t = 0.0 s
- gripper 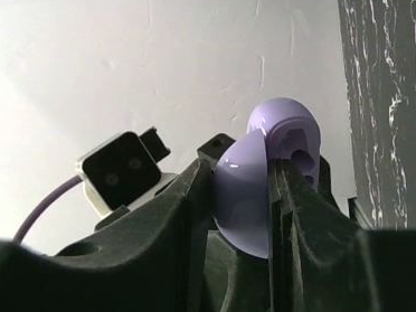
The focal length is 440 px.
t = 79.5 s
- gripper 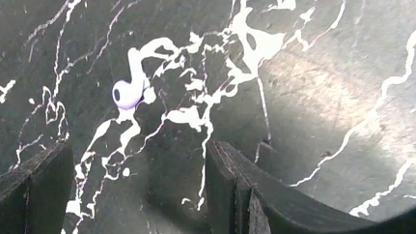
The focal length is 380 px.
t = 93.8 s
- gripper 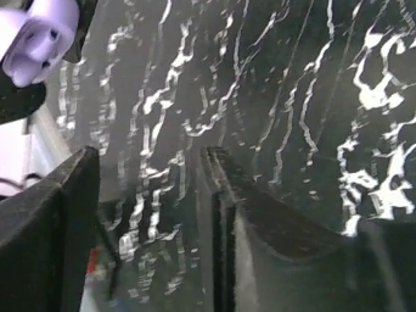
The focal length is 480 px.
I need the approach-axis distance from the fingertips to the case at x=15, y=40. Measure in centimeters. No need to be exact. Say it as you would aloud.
six centimetres
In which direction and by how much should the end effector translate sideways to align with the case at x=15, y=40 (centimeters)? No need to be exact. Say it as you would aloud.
left five centimetres
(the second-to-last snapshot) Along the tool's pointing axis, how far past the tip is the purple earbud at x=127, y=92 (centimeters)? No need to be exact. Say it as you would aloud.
six centimetres
